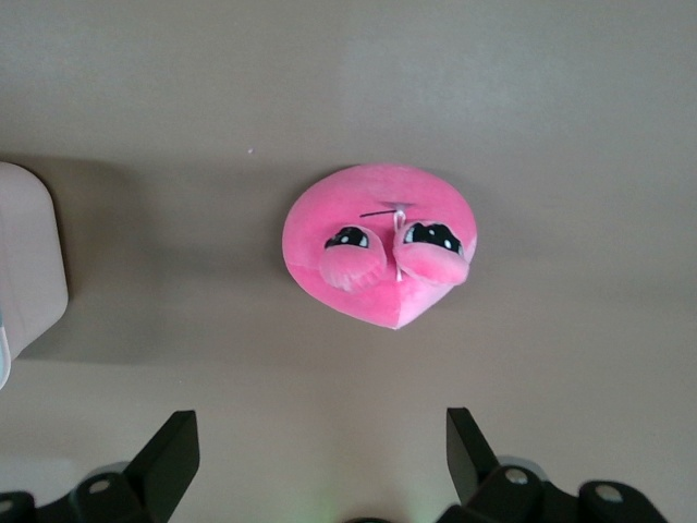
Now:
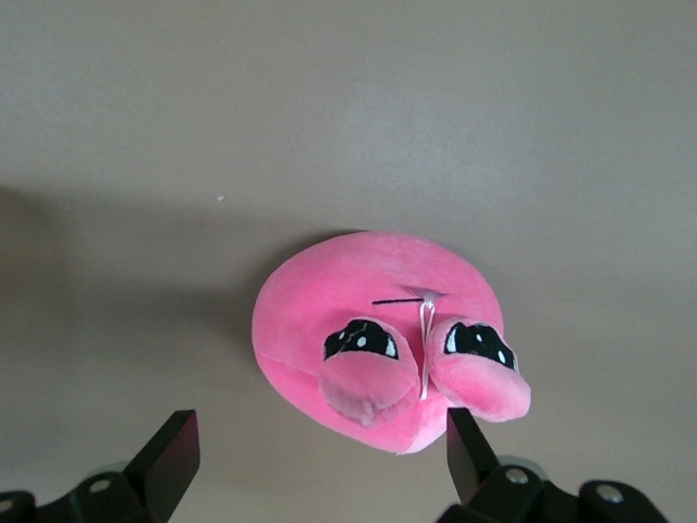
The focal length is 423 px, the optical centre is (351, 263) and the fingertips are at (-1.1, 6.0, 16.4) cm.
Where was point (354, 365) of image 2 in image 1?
[337, 254]
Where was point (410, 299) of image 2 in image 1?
[387, 211]
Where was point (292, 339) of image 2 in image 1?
[306, 248]
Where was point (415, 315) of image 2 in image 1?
[390, 222]
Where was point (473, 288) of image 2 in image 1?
[442, 200]
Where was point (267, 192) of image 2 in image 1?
[285, 142]
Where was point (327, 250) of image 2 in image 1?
[329, 181]
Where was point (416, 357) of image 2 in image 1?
[386, 248]
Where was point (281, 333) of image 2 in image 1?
[299, 245]
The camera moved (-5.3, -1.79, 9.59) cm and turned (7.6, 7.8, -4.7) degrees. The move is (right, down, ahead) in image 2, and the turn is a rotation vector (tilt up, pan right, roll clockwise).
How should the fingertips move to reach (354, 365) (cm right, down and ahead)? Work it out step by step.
Match in image 1: (337, 254)
Lens distortion: small
Without the rotation = (337, 254) rotated by (-7.6, -7.8, 4.7) degrees = (277, 307)
Parallax in x = 277 - 354 = -77 px
Pixels from centre = 277 - 351 = -74 px
Depth = (focal length × move right - pixels from centre × move ahead) / parallax = (423 × (-5.3) - (-74) × 9.59) / (-77) = (-2241.9 - (-709.66)) / (-77) = -1532.24 / (-77) = 19.9 cm
Right of the camera = (x - centre x) × depth / focal length = (354 - 351) × 19.9 / 423 = 0.1 cm
Down from the camera = (y - centre y) × depth / focal length = (365 - 263) × 19.9 / 423 = 4.8 cm
From the fingertips = (right, down, depth) - fingertips = (0.1, 4.8, 19.9) - (-1.1, 6.0, 16.4) = (1.2, -1.2, 3.5) cm
Is that point where the fingertips would close? no
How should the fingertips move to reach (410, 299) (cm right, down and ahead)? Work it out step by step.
Match in image 1: (387, 211)
Lens distortion: small
Without the rotation = (387, 211) rotated by (-7.6, -7.8, 4.7) degrees = (331, 268)
Parallax in x = 331 - 410 = -79 px
Pixels from centre = 331 - 351 = -20 px
Depth = (focal length × move right - pixels from centre × move ahead) / parallax = (423 × (-5.3) - (-20) × 9.59) / (-79) = (-2241.9 - (-191.8)) / (-79) = -2050.1 / (-79) = 26.0 cm
Right of the camera = (x - centre x) × depth / focal length = (410 - 351) × 26.0 / 423 = 3.6 cm
Down from the camera = (y - centre y) × depth / focal length = (299 - 263) × 26.0 / 423 = 2.2 cm
From the fingertips = (right, down, depth) - fingertips = (3.6, 2.2, 26.0) - (-1.1, 6.0, 16.4) = (4.7, -3.8, 9.6) cm
Is that point where the fingertips would close? no
